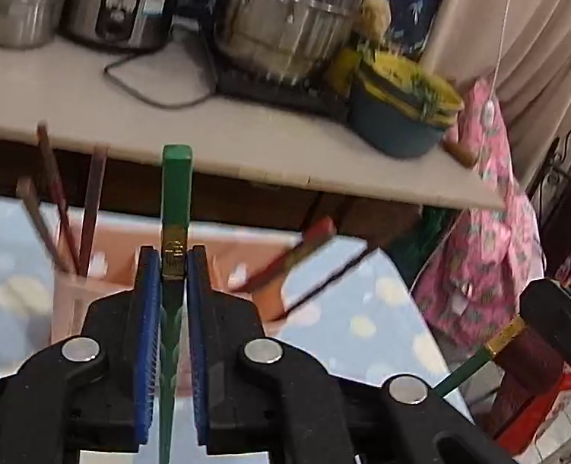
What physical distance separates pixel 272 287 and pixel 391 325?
238mm

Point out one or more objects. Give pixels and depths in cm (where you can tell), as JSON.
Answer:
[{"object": "pink basket", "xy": [74, 305]}, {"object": "green chopstick", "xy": [175, 192], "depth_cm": 11.3}]

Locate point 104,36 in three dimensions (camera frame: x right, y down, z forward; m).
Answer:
(-0.328, -0.358, 0.761)

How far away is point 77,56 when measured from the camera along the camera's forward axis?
0.755 m

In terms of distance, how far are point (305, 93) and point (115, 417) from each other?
33.72 inches

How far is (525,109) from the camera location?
4.324 feet

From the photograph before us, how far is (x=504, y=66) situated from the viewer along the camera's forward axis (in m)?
1.205

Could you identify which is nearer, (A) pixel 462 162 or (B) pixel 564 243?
(A) pixel 462 162

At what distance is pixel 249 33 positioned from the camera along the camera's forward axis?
0.789 meters

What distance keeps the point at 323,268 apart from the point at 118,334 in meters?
0.532

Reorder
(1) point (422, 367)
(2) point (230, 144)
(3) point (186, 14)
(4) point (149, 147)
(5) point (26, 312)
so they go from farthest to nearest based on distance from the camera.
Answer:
(3) point (186, 14)
(2) point (230, 144)
(4) point (149, 147)
(1) point (422, 367)
(5) point (26, 312)

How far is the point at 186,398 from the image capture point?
39.8cm

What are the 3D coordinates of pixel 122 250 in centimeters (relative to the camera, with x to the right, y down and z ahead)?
(-12.4, 1.6, 34.4)

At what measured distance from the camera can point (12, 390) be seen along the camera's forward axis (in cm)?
6.5

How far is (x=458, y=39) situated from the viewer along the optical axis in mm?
1126

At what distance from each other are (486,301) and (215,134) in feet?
2.610

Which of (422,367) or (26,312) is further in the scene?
(422,367)

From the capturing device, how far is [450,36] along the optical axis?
44.05 inches
